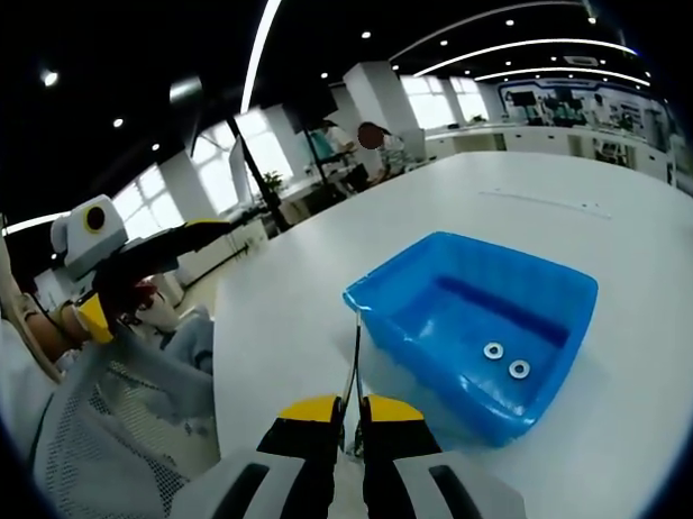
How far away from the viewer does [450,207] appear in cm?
41.9

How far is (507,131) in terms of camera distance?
184.6cm

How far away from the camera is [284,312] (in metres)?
0.308

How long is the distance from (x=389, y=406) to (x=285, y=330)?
0.210 meters

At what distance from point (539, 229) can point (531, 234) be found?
21 mm

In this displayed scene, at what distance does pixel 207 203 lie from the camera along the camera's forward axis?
12.119ft

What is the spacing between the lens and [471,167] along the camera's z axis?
2.144 feet

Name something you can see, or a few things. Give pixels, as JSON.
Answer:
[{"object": "tweezers", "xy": [354, 353]}]

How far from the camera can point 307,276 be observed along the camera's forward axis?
1.246ft

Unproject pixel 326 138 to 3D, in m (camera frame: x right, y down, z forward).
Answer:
(-0.162, -0.973, 1.725)

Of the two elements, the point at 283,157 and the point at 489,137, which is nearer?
the point at 489,137

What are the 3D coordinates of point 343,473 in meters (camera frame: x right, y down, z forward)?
(-0.003, 0.136, 0.105)

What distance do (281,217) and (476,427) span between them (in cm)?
92.5

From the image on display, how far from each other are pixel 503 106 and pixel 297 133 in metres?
7.249

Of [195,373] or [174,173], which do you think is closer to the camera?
[195,373]

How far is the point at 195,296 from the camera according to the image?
124.63 inches

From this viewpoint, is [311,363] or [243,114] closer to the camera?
[311,363]

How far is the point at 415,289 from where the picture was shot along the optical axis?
0.226 metres
